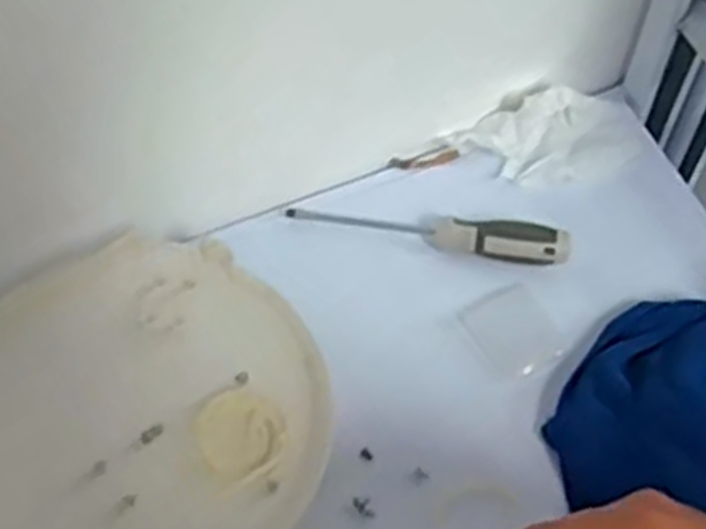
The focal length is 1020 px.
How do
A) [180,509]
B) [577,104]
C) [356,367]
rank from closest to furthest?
[180,509] → [356,367] → [577,104]

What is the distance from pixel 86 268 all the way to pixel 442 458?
0.241 meters

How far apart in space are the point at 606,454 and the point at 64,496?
0.301m

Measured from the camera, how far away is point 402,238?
0.681 m

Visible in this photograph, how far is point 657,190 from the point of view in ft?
2.324

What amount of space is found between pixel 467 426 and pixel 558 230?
0.142m

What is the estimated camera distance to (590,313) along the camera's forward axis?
0.671m

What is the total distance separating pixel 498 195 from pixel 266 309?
0.193m

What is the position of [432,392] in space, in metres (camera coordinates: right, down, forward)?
(0.050, 0.079, 0.635)

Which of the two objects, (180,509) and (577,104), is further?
(577,104)

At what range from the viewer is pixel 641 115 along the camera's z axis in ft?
2.546

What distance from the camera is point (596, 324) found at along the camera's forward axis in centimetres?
66.3

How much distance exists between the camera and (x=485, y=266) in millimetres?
677

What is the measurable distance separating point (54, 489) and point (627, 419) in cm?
32.0

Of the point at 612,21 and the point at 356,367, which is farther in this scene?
the point at 612,21

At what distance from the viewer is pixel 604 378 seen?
613 mm

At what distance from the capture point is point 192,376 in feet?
1.982

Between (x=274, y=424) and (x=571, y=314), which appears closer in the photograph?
(x=274, y=424)

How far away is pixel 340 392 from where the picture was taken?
2.047 ft

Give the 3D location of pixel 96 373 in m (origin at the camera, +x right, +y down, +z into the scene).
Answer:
(-0.145, 0.062, 0.594)

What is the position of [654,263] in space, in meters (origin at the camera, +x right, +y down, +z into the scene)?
(0.206, 0.000, 0.689)

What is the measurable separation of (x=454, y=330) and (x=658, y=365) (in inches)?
5.13

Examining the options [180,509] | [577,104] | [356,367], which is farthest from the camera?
[577,104]
